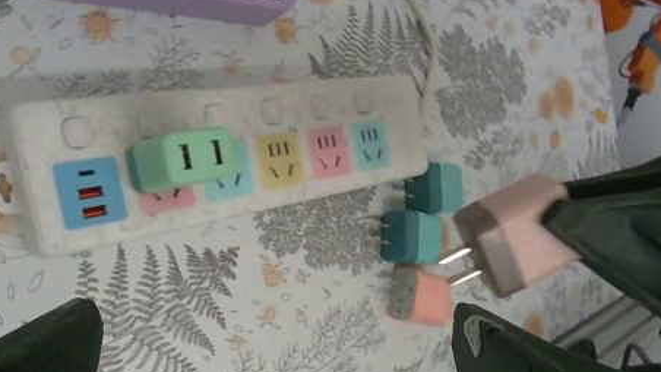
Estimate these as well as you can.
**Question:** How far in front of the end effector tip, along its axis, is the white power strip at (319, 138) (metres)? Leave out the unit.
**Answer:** 0.221

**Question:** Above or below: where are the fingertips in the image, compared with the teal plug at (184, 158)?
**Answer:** below

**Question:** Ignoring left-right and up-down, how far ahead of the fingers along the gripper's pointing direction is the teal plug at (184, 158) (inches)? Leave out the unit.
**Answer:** 5.0

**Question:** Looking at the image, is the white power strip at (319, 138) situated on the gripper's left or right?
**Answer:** right

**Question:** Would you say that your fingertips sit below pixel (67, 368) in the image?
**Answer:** no

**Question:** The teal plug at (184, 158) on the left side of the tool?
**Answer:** yes

